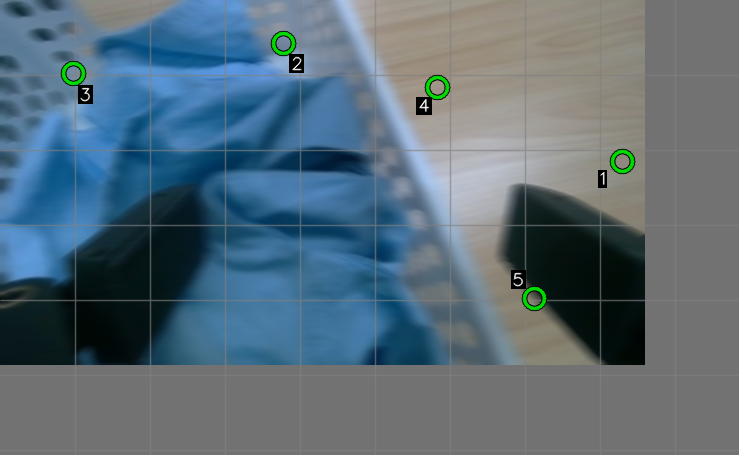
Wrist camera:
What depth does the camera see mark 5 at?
The depth of mark 5 is 175 mm.
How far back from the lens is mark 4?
The range from the camera to mark 4 is 221 mm.
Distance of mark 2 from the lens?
The z-distance from the camera to mark 2 is 223 mm.
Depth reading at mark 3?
Looking through the camera, mark 3 is about 196 mm away.
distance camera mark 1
From where the picture was taken, mark 1 is about 204 mm away.
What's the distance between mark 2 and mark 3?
The actual distance between mark 2 and mark 3 is close to 129 mm.
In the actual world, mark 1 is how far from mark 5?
Between mark 1 and mark 5, the distance is 109 mm.
